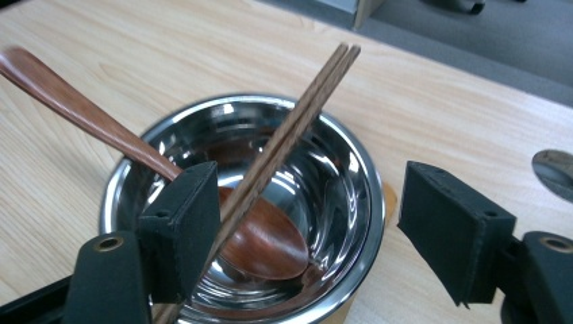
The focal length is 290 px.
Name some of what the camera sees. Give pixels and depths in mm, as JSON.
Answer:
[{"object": "wooden spoon", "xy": [262, 239], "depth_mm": 158}, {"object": "steel bowl", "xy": [338, 182], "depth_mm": 165}]

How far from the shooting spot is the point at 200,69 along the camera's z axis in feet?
0.896

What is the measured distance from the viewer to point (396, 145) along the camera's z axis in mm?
228

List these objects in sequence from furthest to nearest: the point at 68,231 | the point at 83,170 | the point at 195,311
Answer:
1. the point at 83,170
2. the point at 68,231
3. the point at 195,311

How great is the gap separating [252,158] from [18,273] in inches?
5.79

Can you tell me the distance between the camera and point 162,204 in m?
0.071

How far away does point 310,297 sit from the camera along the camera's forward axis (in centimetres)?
12.0

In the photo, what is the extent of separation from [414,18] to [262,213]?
5.310 feet

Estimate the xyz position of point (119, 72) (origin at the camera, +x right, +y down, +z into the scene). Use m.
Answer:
(-0.152, -0.082, 0.267)

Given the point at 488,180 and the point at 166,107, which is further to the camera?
the point at 166,107

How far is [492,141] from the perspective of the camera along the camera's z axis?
234 millimetres

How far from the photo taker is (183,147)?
173mm

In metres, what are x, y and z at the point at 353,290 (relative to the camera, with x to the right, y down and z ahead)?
(0.027, 0.052, 0.118)

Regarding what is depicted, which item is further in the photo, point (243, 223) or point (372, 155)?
point (372, 155)

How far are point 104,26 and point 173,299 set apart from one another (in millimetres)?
341

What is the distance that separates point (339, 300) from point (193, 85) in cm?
21.5

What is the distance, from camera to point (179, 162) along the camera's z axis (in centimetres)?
17.2

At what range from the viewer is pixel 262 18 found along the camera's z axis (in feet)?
1.074
